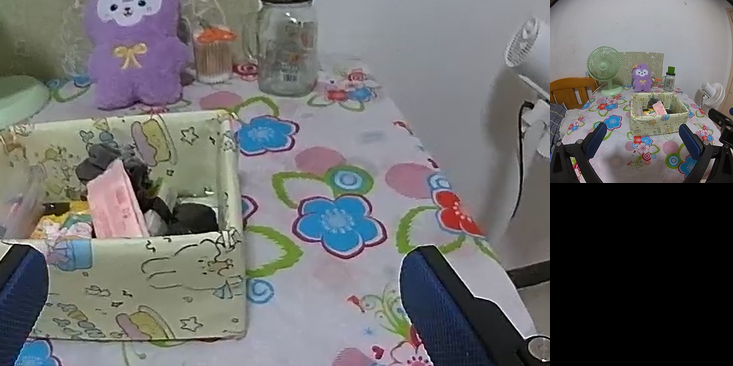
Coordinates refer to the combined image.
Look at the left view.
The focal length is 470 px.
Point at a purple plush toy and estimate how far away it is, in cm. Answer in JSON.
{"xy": [136, 38], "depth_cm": 60.5}
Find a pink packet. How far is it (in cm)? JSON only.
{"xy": [117, 205], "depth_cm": 32.0}
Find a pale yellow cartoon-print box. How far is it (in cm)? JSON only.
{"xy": [152, 285], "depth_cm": 25.9}
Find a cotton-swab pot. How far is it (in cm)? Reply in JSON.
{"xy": [213, 55], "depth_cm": 66.0}
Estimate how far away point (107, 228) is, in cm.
32.1
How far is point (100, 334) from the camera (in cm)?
28.2
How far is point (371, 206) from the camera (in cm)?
40.6
